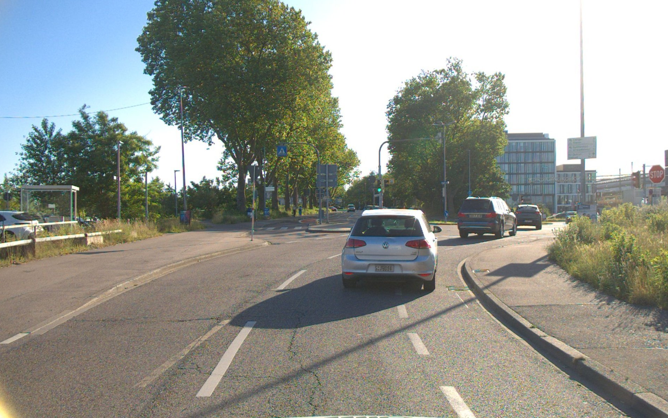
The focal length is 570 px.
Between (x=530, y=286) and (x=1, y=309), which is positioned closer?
(x=1, y=309)

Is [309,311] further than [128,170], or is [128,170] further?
[128,170]

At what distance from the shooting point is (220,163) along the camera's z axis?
60054mm

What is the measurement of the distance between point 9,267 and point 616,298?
13.4 meters

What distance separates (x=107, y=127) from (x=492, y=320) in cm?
2998

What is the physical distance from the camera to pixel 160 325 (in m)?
7.47

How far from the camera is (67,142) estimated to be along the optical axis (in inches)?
1222

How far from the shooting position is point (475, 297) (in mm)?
9774

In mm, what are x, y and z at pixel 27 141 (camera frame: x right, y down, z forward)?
(-16632, -3466, 30891)

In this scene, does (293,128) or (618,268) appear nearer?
(618,268)

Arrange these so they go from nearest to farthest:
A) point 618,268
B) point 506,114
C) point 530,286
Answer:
1. point 618,268
2. point 530,286
3. point 506,114

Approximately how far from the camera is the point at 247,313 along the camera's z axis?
8.20 metres

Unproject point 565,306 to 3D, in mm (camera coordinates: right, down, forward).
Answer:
(3352, 1349, 8171)

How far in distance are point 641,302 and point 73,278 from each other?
1072 centimetres

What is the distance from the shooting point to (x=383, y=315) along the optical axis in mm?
8100

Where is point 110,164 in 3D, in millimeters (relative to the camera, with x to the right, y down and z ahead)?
(-12830, -2448, 32674)

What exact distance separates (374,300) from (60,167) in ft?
83.6

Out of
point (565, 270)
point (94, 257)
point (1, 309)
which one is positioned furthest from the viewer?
point (94, 257)

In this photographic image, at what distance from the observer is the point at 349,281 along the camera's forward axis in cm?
996

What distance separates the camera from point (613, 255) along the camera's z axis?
9.39 meters

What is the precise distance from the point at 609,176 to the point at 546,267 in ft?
213

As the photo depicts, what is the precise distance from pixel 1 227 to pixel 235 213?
3794 cm

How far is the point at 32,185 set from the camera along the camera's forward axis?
31589 millimetres
